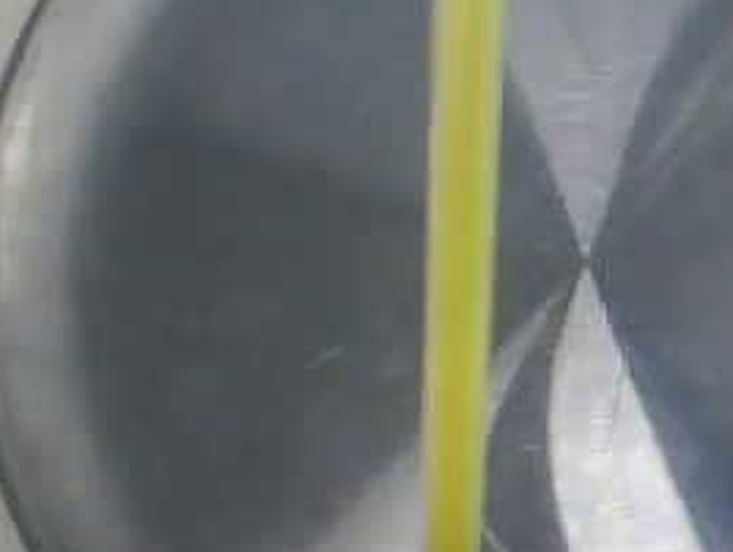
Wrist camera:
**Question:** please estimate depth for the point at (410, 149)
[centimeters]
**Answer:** 30.6

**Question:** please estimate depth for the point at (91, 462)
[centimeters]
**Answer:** 28.4

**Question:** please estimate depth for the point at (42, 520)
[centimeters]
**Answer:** 27.9

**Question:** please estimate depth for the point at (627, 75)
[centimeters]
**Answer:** 30.9

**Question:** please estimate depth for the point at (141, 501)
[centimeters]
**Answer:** 28.3

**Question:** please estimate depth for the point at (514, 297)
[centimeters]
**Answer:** 29.8

